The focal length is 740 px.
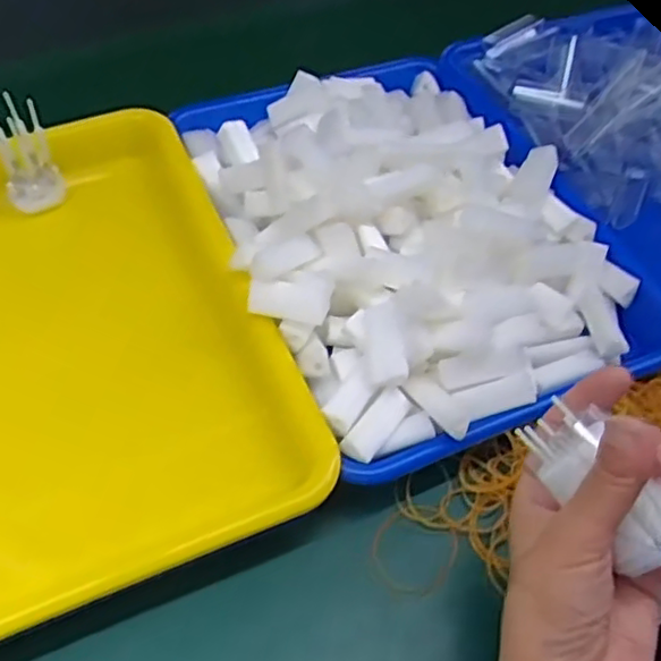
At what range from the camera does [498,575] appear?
388mm

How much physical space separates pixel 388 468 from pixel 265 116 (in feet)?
1.059

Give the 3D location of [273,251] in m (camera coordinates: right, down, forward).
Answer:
(-0.033, -0.046, 0.433)

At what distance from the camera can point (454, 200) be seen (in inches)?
18.73

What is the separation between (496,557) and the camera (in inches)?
15.33

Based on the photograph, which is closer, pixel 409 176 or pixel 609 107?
pixel 409 176

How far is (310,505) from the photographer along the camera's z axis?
1.210ft

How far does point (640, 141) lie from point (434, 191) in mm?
188

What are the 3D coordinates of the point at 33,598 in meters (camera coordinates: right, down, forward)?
(-0.197, 0.178, 0.494)

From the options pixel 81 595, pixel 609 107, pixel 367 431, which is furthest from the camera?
pixel 609 107

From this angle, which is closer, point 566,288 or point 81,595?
point 81,595

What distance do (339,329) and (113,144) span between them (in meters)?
0.233

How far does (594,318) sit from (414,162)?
0.510ft

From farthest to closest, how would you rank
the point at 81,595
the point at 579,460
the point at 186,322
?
the point at 186,322 > the point at 81,595 > the point at 579,460

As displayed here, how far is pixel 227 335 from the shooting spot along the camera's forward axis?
18.16 inches

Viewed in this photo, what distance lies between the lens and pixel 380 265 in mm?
438

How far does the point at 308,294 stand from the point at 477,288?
100mm

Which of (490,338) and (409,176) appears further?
(409,176)

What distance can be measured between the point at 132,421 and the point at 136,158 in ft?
0.620

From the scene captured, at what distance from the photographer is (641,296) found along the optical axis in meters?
0.473

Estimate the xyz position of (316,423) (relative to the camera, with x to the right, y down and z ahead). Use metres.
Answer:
(-0.008, 0.052, 0.414)

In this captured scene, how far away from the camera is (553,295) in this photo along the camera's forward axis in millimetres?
461

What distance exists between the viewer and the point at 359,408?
0.400m
